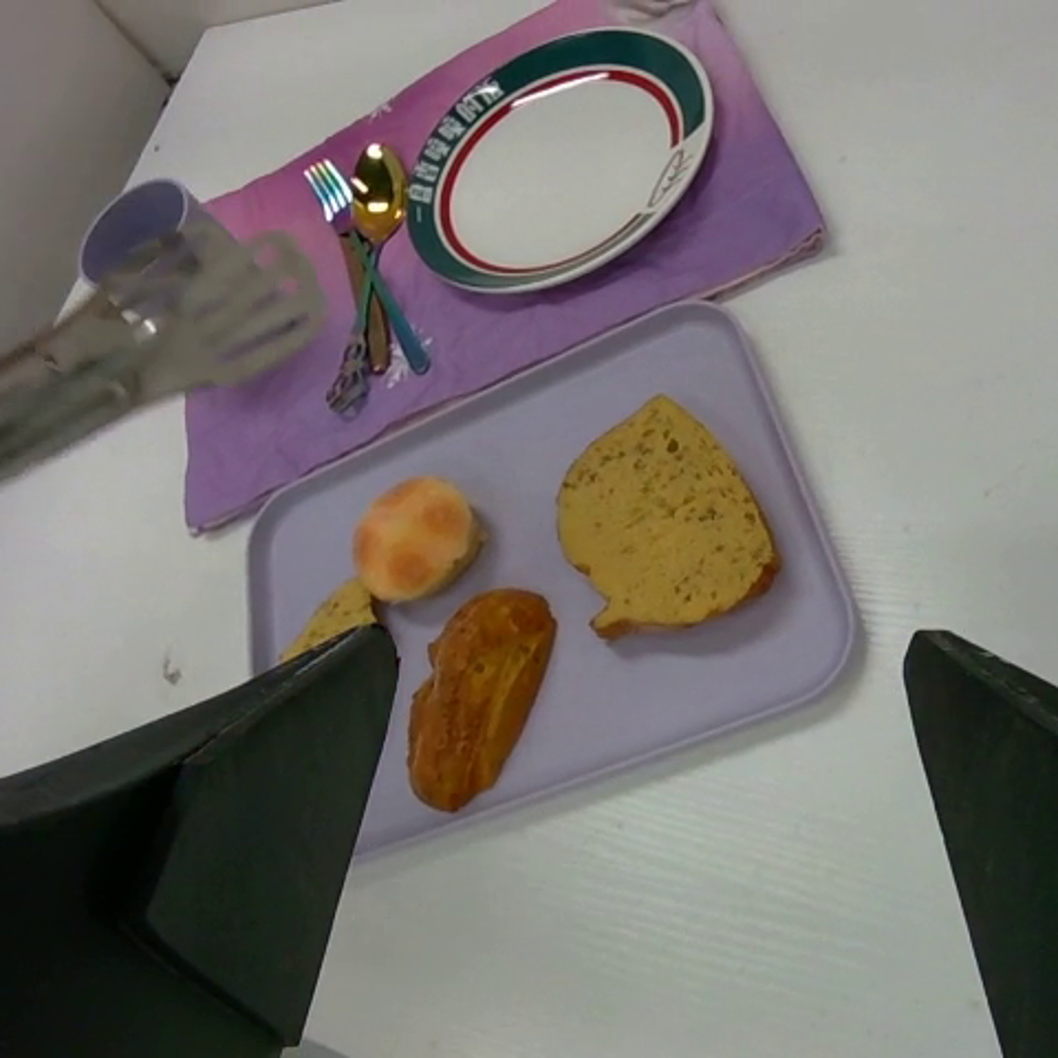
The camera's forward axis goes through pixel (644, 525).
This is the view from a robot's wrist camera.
Roughly where is the cup relative to the camera, in centimeters? Use x right, y down, z forward for the axes and give x, y, z. Answer: (-30.4, -18.1, 51.9)
Relative to the camera, what is the 3D location of the bread? Give three values in centimeters along the axes x right, y down, z forward. Answer: (-11.0, 0.5, 42.2)
